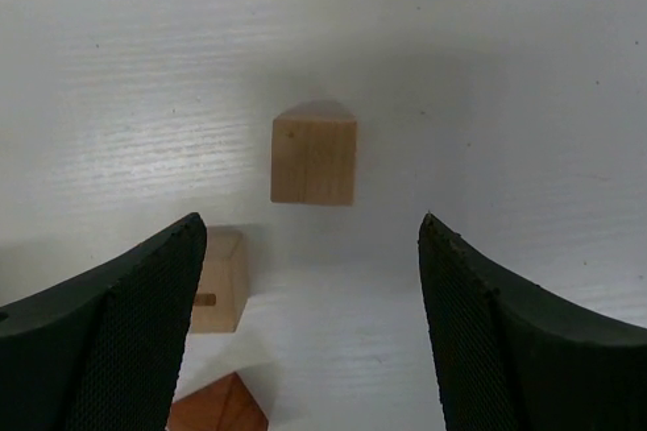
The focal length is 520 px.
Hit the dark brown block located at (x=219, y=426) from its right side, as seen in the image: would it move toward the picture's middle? No.
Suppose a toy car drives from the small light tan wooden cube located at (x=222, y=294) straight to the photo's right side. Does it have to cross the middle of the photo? Yes.
